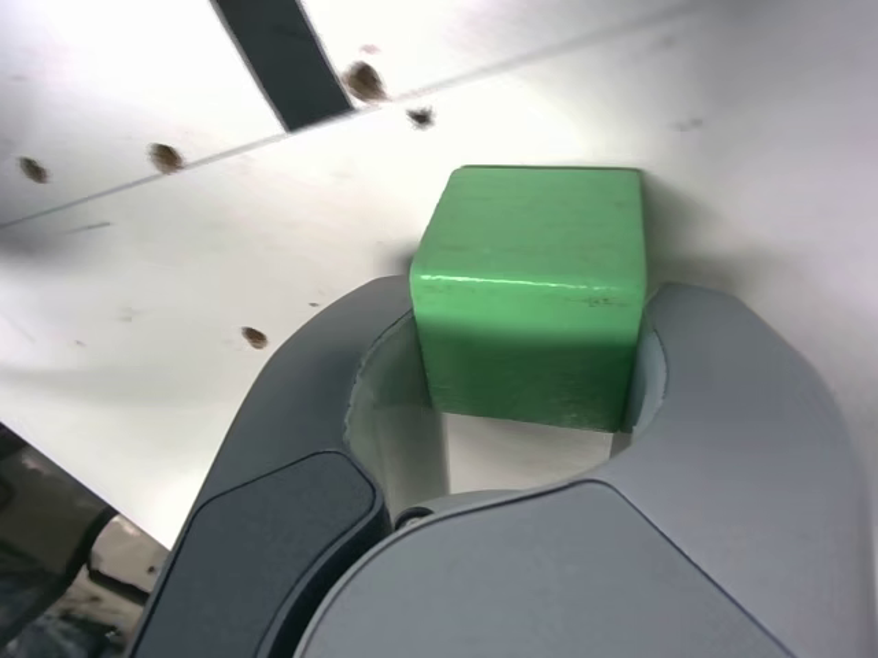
Does the width of the green cube exceed 3 inches? Answer yes or no.
=> No
The green cube is how far from the camera (inches)?
=> Approximately 3.6 inches
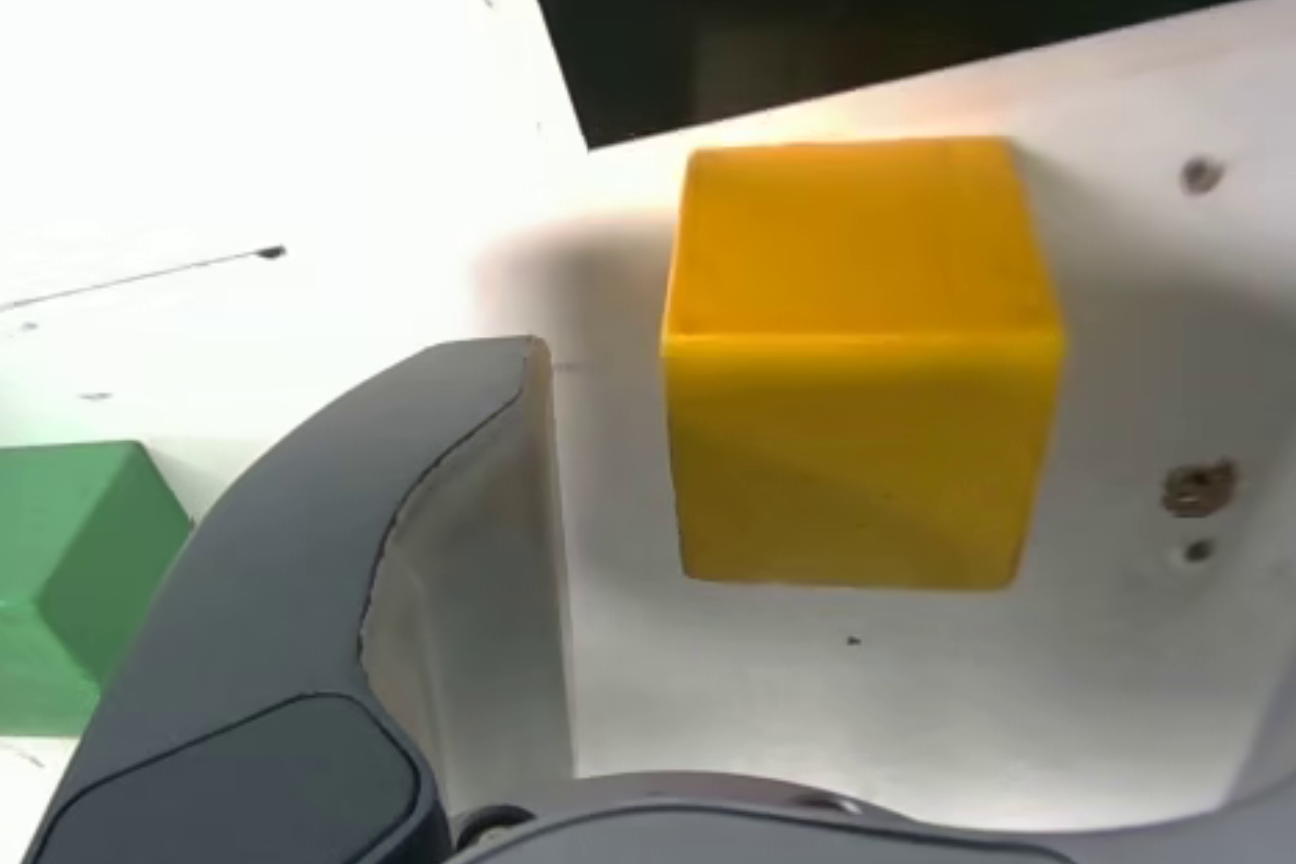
Does the width of the yellow cube exceed 3 inches? Answer yes or no.
=> No
The yellow cube is how far from the camera (inches)?
=> Approximately 4.3 inches
